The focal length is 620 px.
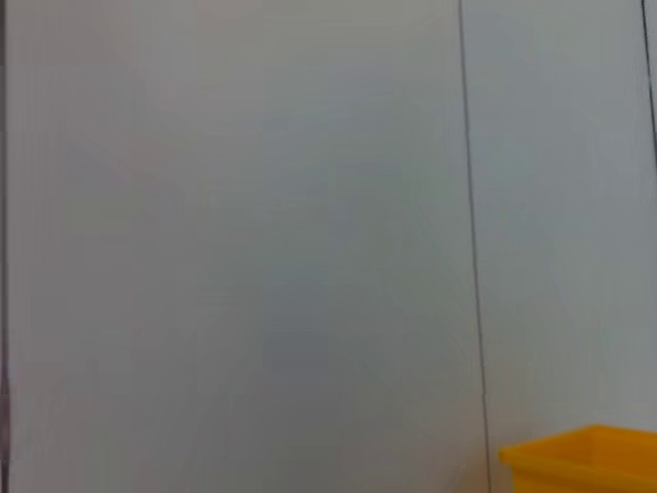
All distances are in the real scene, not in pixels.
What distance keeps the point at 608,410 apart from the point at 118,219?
1.954 ft

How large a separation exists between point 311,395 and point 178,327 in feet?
0.379

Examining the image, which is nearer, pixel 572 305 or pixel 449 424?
pixel 449 424

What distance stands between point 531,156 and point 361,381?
329mm

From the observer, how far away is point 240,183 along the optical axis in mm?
433

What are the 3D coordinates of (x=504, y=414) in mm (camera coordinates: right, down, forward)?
(172, 156, 593)

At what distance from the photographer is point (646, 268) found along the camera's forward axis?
809 mm

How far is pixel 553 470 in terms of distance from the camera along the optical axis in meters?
0.474

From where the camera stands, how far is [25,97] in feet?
1.153

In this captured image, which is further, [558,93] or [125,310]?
[558,93]

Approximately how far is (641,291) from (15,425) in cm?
72.9

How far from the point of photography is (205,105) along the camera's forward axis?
423 millimetres

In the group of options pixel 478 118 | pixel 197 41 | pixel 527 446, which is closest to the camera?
pixel 197 41

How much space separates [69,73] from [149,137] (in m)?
0.057

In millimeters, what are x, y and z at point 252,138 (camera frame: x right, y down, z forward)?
(-49, -79, 443)

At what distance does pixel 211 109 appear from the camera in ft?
1.395

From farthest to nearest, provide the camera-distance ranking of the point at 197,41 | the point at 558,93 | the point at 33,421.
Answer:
the point at 558,93 > the point at 197,41 > the point at 33,421

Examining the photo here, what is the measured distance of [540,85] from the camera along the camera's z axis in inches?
27.09

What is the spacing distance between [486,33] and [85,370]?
0.496 metres

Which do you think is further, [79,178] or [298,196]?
[298,196]

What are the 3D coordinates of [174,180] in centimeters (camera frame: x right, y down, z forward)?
(-9.5, -4.4, 40.4)

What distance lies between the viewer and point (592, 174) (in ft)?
2.433

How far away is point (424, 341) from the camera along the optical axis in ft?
1.744
